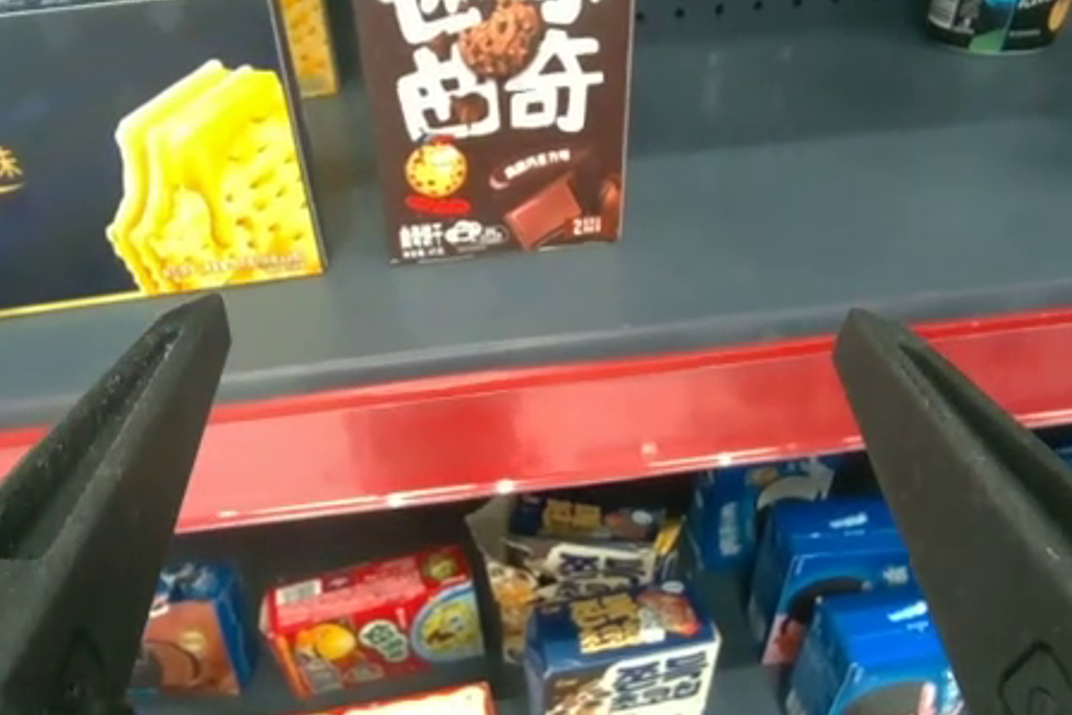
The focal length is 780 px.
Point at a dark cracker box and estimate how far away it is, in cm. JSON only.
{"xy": [63, 151], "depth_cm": 25.8}
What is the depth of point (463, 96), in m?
0.260
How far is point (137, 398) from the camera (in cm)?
10.0
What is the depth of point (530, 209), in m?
0.289
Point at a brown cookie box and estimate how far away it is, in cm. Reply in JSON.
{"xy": [494, 80], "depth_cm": 25.7}
